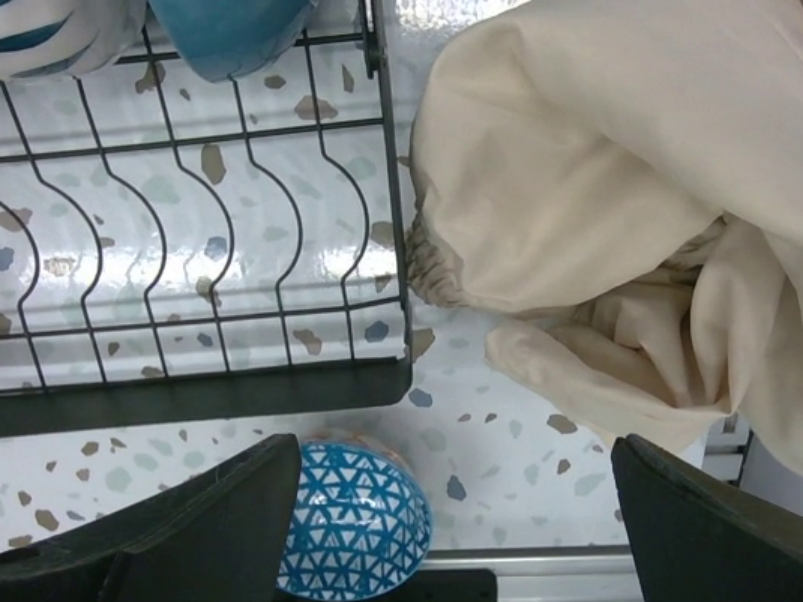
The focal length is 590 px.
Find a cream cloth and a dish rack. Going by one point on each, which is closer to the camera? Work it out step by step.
Cream cloth: at (673, 131), depth ≈ 19.4 cm
Dish rack: at (185, 240), depth ≈ 32.3 cm
Comparison: 19.4 < 32.3
Closer: cream cloth
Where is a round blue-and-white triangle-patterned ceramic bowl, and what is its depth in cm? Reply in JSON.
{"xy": [359, 539], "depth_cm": 39.1}
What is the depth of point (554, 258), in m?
0.263
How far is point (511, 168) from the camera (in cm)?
24.9
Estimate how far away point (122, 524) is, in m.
0.086
